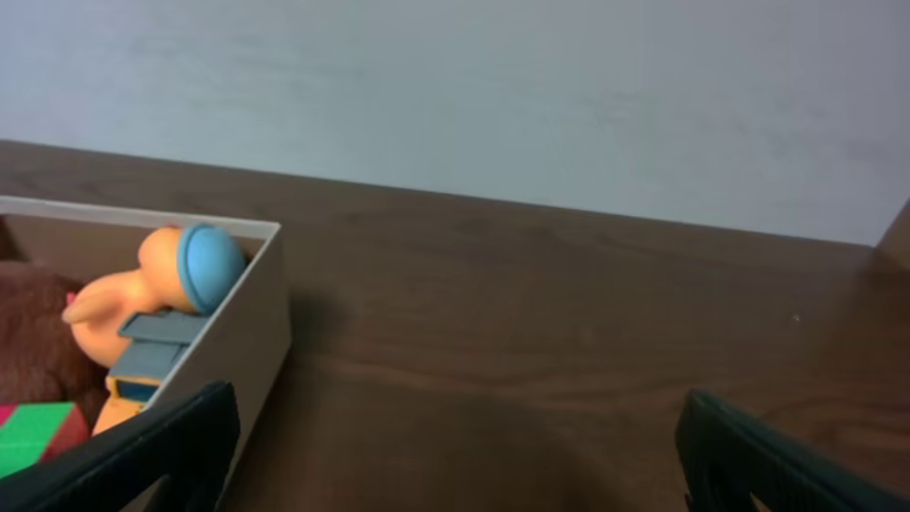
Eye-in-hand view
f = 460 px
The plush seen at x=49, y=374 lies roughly 24.6 centimetres from the fingertips.
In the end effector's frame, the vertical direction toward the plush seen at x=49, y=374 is down.
